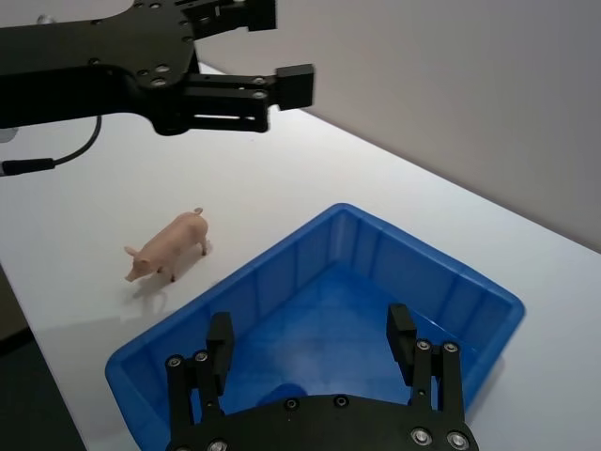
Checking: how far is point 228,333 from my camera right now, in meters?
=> 0.162 m.
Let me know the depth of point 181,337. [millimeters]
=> Maybe 259 mm.
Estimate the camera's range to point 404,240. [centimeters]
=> 32.1 cm from the camera.
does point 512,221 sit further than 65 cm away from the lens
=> no
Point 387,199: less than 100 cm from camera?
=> yes
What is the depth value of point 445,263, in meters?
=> Roughly 0.302 m.
